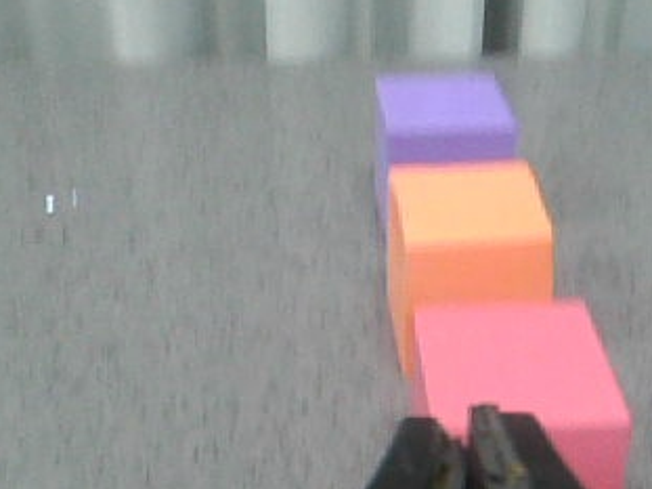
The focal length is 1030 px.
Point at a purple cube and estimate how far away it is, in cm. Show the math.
Position in the image: (435, 116)
Edge pixels: (379, 149), (517, 145)
Size in the image = √((517 − 379)² + (149 − 145)²) = 138 px
Physical size ≈ 6.4 cm
Depth = focal length × physical size ÷ size in the image = 1030 × 6.4 ÷ 138 = 47.8 cm
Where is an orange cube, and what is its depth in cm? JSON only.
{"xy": [472, 231], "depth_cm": 38.8}
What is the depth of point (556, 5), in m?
0.702
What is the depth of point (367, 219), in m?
0.515
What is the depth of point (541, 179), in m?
0.558
